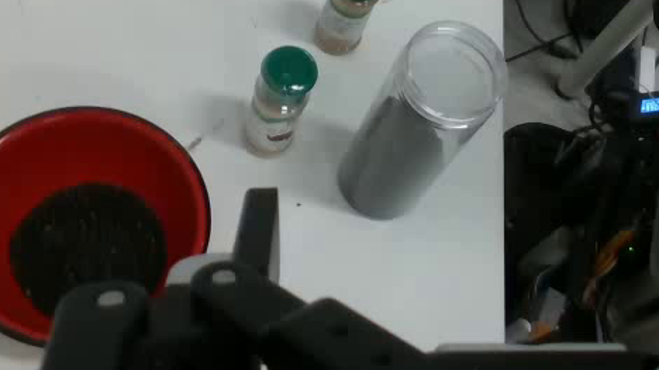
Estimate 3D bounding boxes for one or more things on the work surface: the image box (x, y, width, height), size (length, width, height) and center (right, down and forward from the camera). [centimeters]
- clear plastic jar: [338, 21, 169, 198], [6.4, 6.0, 17.8], [5.3, -3.3, 55.9] cm
- spice jar with green lid: [245, 46, 73, 110], [4.0, 3.6, 10.2], [-3.6, -5.2, 58.8] cm

